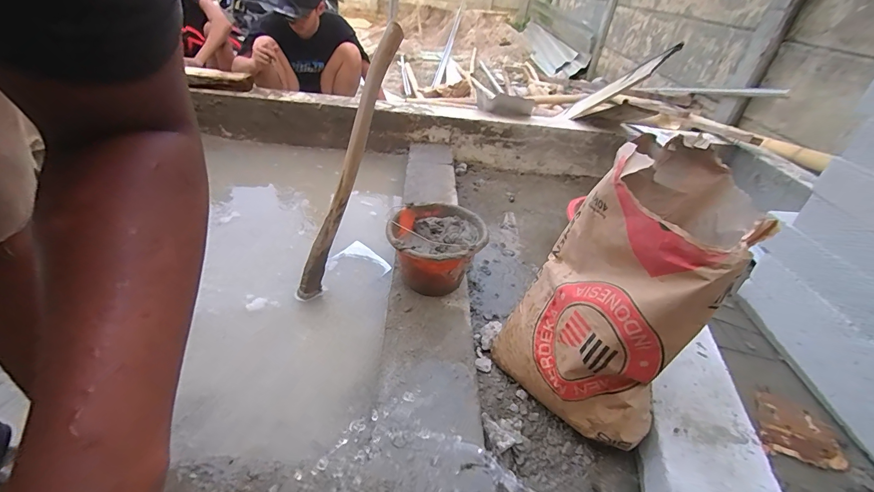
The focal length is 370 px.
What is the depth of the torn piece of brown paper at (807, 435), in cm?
85.4
